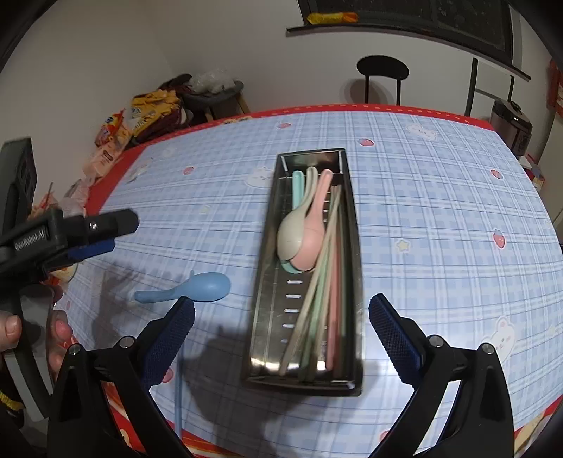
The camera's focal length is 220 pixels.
**Order point <207, 127> and point <204, 313> by distance to the camera: which is closest?**
point <204, 313>

**Calculate the distance from point <384, 200> to point <431, 251>. In centimeters, please. Digits only.**
9.3

**Say the depth of point <219, 131>. In centimeters, please. Digits only.**
49.0

